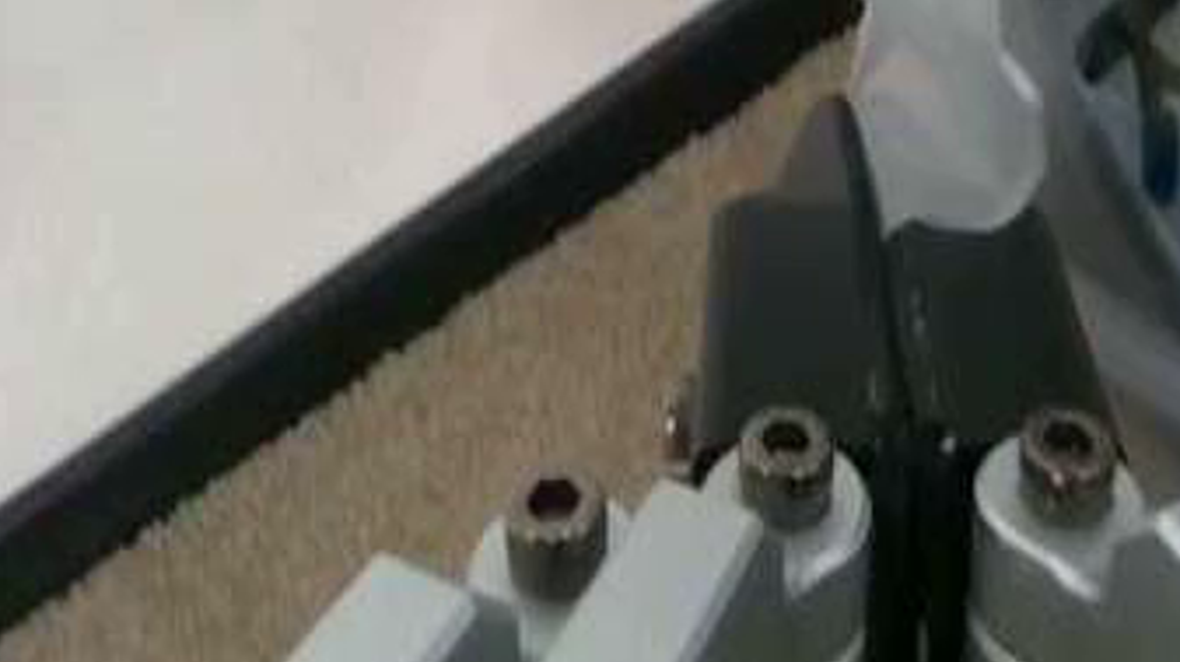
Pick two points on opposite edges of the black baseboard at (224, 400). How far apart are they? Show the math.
Physical size ≈ 4.0 cm
Opposite edges: (200, 365), (256, 446)
Size in the image = √((256 - 200)² + (446 - 365)²) = 98 px
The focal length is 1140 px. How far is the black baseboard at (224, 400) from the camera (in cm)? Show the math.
Distance from the camera = focal length × physical size / size in the image = 1140 × 4.0 / 98 = 46.5 cm
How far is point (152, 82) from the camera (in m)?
0.39
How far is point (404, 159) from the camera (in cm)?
46.3
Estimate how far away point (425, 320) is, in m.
0.51
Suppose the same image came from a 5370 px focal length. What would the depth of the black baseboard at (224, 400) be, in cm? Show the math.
Distance from the camera = focal length × physical size / size in the image = 5370 × 4.0 / 98 = 219.2 cm
